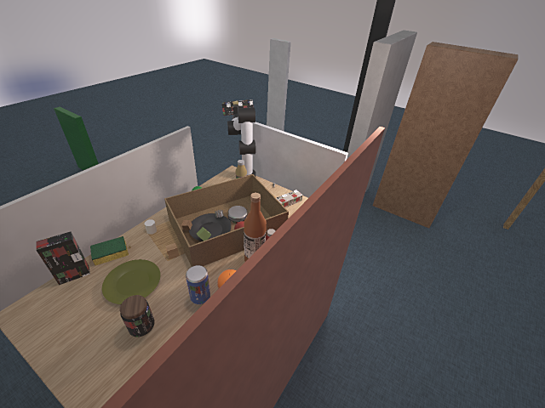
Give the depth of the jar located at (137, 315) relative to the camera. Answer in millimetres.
809 millimeters.

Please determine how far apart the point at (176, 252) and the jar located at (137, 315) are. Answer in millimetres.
314 millimeters.

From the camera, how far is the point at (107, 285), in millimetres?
986 millimeters.

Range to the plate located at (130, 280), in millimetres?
1013 millimeters.

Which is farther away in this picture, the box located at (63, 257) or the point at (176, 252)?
The point at (176, 252).

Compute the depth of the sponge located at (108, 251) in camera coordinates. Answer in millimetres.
1067 millimeters.

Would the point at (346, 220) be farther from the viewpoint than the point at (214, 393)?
Yes.

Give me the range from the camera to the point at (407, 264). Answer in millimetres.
2218 millimeters.

